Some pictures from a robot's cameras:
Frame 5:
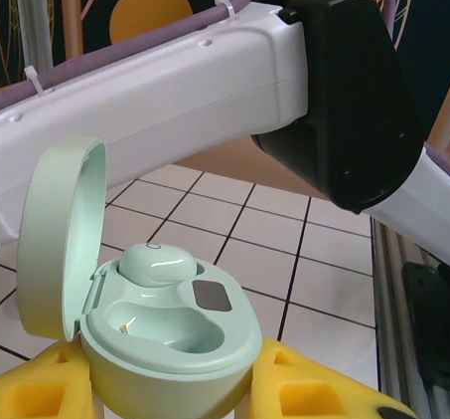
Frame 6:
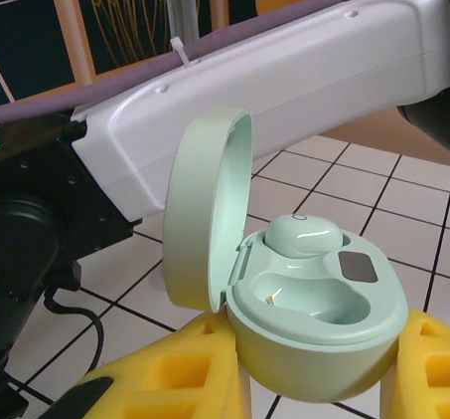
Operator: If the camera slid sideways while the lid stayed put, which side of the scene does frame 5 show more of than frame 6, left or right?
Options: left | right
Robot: right
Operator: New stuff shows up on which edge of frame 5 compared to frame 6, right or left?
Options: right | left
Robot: right
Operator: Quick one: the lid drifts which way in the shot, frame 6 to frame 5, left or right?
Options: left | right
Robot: left
